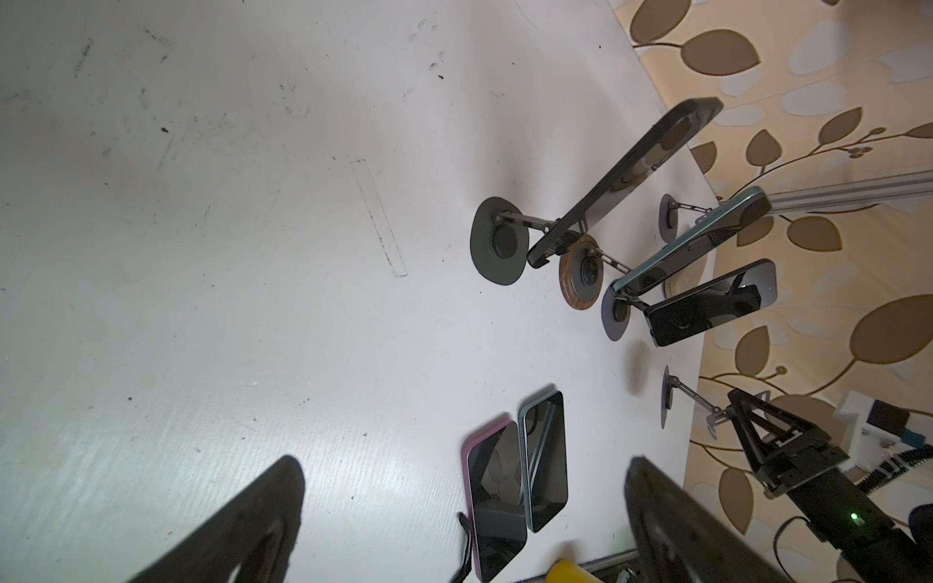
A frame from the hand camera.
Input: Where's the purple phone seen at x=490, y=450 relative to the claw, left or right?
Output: right
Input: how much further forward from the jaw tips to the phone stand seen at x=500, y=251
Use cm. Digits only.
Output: 24.5
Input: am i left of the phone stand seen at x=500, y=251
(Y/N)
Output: Y
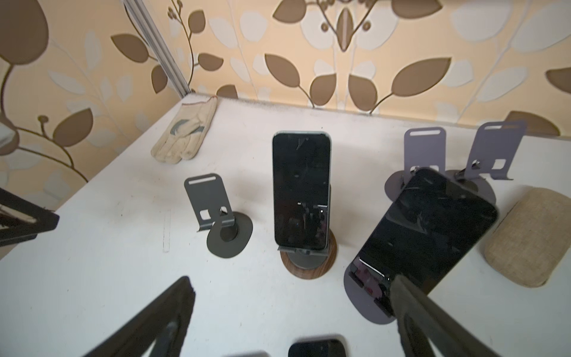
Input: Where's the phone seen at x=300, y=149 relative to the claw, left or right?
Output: right
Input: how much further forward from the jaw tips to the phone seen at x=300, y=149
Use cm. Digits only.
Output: 15.9
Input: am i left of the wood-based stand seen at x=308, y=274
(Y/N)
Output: Y
